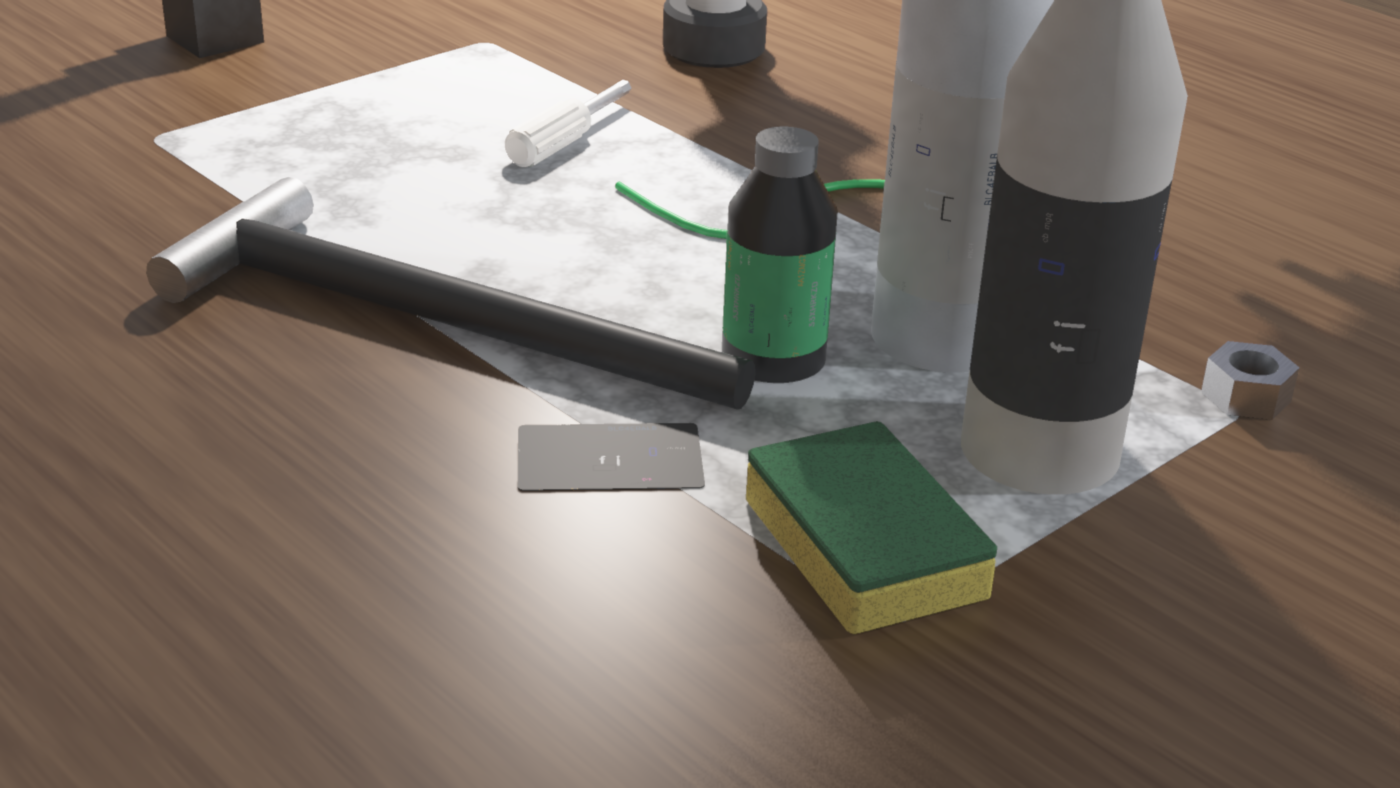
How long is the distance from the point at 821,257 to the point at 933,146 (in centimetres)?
7.5

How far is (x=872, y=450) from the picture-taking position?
84.9cm

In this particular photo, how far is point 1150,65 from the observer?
77.5 centimetres

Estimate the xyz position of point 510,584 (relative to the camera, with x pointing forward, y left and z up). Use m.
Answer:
(0.804, 0.081, -0.081)

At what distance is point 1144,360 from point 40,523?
21.49 inches

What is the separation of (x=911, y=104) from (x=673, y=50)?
0.423m

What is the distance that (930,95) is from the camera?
0.892 meters

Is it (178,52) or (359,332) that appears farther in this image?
(178,52)

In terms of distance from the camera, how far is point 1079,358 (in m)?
0.835

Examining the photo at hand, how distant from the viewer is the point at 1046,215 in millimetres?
804

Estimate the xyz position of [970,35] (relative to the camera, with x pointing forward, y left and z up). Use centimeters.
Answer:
(86.8, -12.4, 16.4)

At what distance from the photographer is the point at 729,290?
3.079ft

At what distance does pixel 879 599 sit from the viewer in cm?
77.6

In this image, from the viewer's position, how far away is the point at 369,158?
1.153 metres

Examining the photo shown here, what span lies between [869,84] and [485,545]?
0.568 metres

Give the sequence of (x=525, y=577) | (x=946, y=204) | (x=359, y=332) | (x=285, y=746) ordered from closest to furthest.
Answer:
1. (x=285, y=746)
2. (x=525, y=577)
3. (x=946, y=204)
4. (x=359, y=332)

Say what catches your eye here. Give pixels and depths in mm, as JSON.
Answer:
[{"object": "nut", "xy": [1250, 380], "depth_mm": 927}, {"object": "screwdriver", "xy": [557, 127], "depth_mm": 1155}]

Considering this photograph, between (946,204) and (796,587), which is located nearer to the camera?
(796,587)
